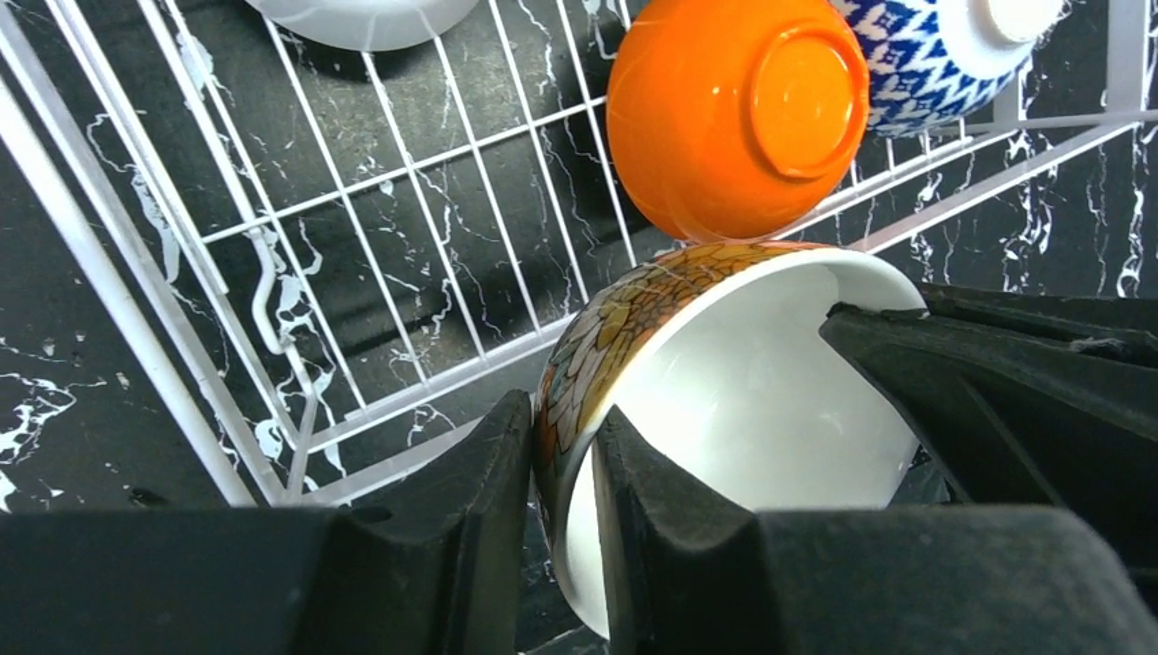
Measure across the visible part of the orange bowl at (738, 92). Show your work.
Actual size ~ 10.1 cm
Edge pixels: (608, 121), (866, 121)
Size in pixels = 866 - 608 = 258 px
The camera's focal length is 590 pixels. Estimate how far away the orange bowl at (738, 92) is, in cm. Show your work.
Distance = focal length * actual size / size in pixels = 590 * 10.1 / 258 = 23.1 cm
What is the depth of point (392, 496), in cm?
8.4
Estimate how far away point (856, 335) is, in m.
0.16
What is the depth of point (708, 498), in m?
0.08
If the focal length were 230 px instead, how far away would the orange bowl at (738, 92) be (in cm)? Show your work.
Distance = focal length * actual size / size in pixels = 230 * 10.1 / 258 = 9.0 cm
